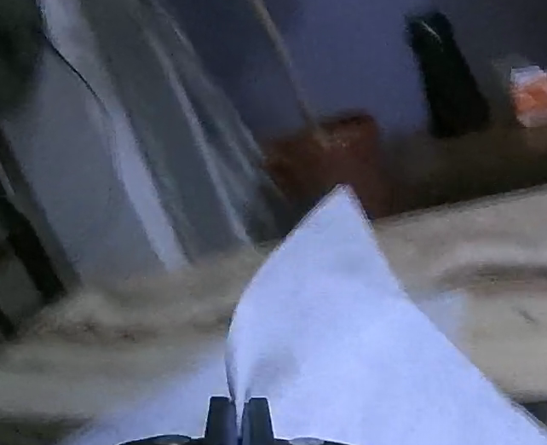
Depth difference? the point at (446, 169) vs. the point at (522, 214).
The difference in camera distance, the point at (446, 169) minus the point at (522, 214), is 59 centimetres.
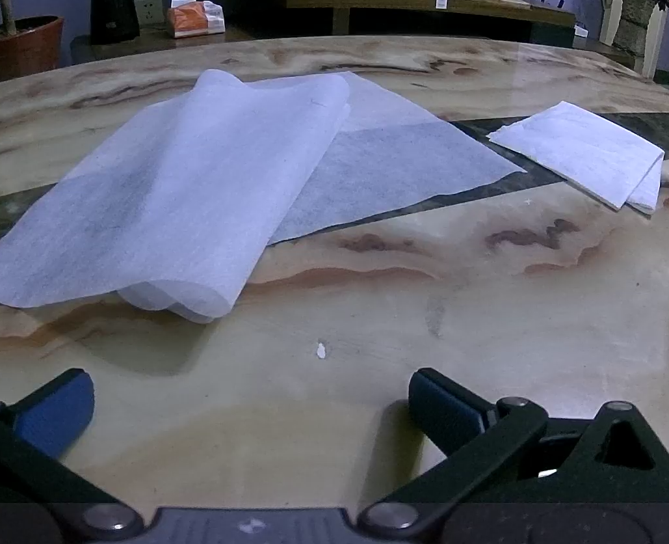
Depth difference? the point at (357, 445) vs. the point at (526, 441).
The difference in camera distance, the point at (357, 445) minus the point at (526, 441), is 6 centimetres.
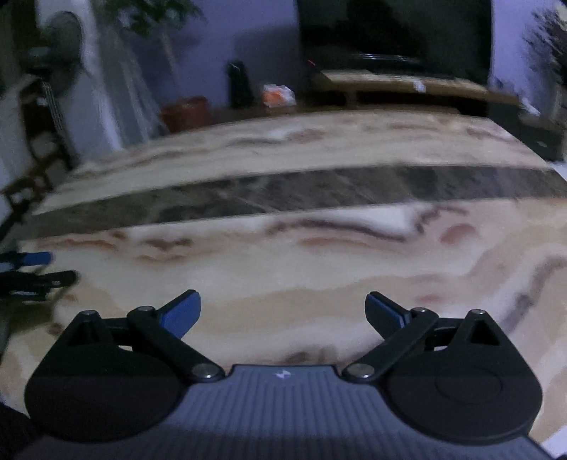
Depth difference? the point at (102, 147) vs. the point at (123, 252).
The difference in camera distance, the point at (102, 147) minus the point at (123, 252), is 80 centimetres.
